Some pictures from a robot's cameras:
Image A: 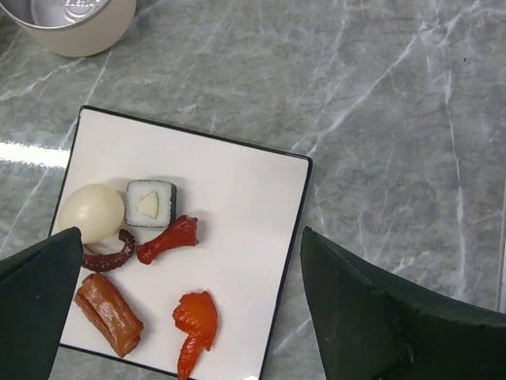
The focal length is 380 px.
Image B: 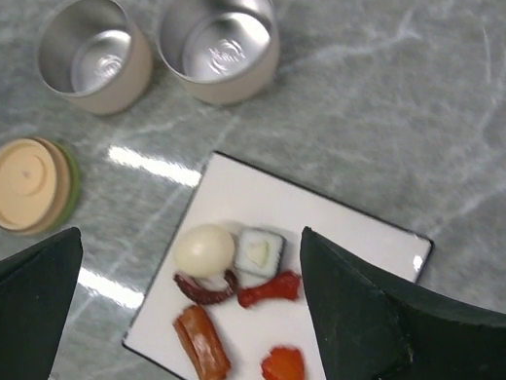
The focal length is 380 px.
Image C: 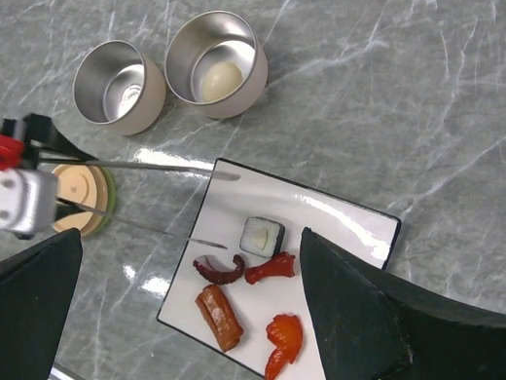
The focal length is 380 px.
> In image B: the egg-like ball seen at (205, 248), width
about 5.7 cm
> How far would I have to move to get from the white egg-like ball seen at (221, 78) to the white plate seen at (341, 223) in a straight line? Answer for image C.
about 21.7 cm
